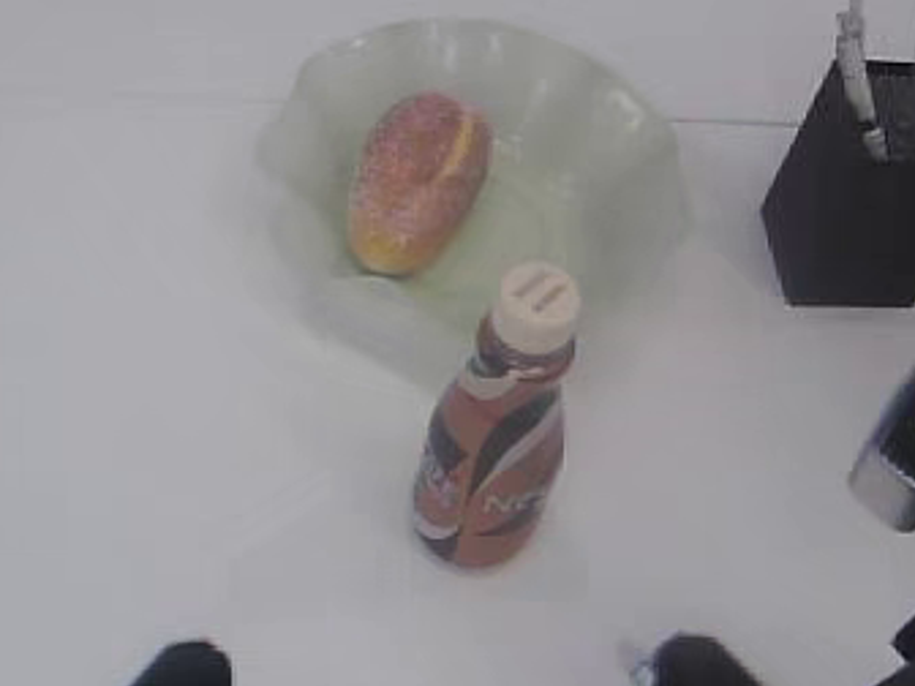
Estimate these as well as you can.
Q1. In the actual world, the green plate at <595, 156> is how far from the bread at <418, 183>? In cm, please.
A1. 12.2 cm.

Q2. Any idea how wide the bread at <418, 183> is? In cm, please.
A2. 5.8 cm.

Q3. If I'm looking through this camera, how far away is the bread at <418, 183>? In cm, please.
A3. 66.0 cm.

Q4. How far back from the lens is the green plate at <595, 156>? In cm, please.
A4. 73.0 cm.

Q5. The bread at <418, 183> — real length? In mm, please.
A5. 98 mm.

